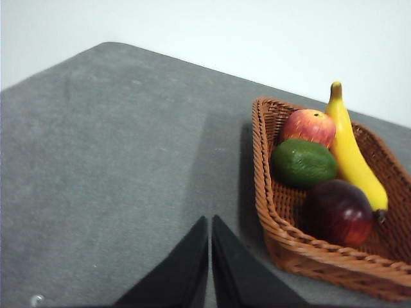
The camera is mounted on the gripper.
### Okay so which is closer to the fingers, the apple @ <310, 126> or the plum @ <340, 211>?
plum

### Guess how far the banana @ <354, 154> is from the lens. (Unit: m) No need to be exact.
0.38

### Is the dark green fruit @ <303, 161> within a radius of 0.1 m around the gripper fingertips?
no

### does the tool need to go right to center on the banana @ <354, 154>
yes

